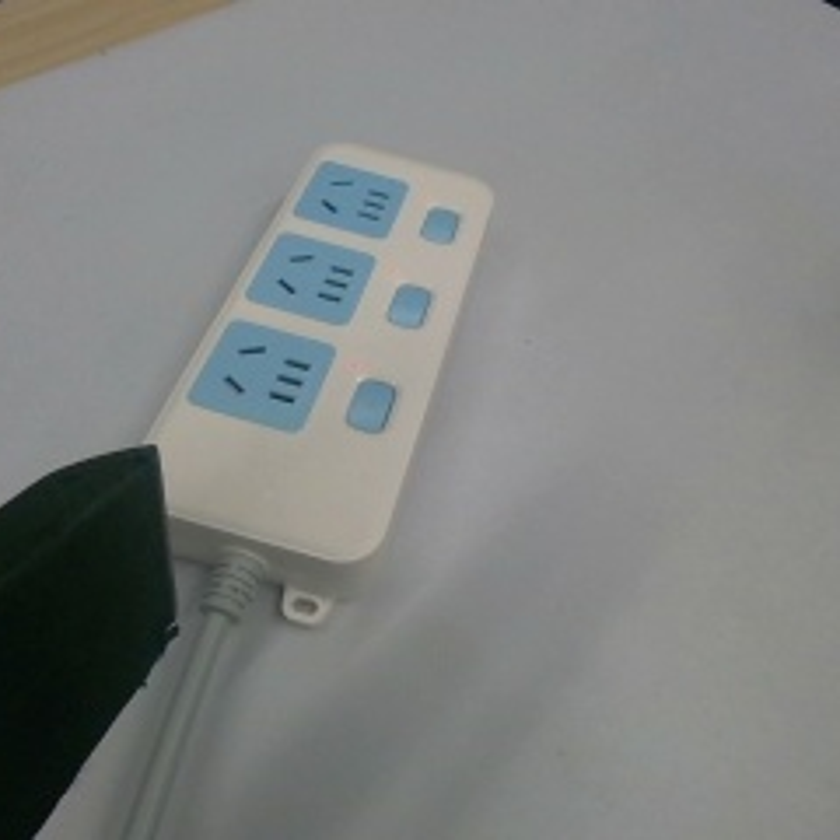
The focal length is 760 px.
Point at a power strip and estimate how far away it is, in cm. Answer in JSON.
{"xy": [285, 428], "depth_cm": 21.6}
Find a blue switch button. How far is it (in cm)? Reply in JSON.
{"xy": [372, 397], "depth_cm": 22.8}
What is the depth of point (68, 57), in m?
0.342
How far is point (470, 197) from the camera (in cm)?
28.5
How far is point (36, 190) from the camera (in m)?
0.291
